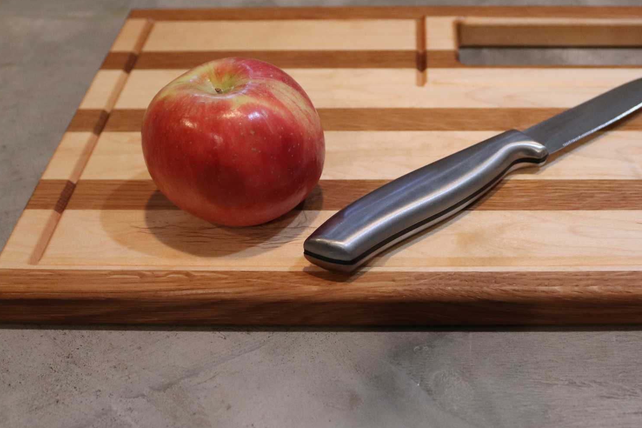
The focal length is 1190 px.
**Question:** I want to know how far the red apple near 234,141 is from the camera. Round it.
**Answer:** 53cm

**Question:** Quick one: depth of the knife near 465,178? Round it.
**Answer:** 57cm

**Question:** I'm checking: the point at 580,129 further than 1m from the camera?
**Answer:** Nope

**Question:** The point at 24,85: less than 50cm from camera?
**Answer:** Nope

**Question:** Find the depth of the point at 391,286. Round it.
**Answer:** 53cm

